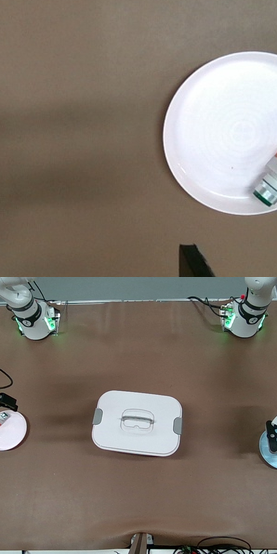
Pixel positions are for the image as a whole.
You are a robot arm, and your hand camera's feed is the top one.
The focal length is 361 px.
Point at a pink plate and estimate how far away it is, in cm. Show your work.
Position in the image: (234, 129)
Opposite edges: (249, 52), (249, 215)
Apparent span = 215 - 52 = 163 px
Physical span ≈ 18.5 cm
Depth = focal length · physical span / apparent span = 361 · 18.5 / 163 = 41.0 cm
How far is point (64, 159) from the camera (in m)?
0.446
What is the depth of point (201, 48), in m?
0.407
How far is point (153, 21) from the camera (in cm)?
40.9
